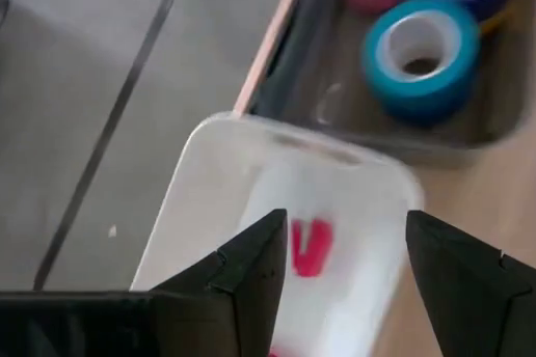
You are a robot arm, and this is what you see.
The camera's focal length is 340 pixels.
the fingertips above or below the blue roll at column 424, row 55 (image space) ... below
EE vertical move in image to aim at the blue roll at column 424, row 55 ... up
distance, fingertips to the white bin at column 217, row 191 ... 14.2 cm
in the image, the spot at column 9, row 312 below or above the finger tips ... below
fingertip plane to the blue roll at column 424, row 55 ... 12.9 cm
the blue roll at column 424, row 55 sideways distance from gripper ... 5.7 cm right
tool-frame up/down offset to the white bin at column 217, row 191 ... 3.4 cm down
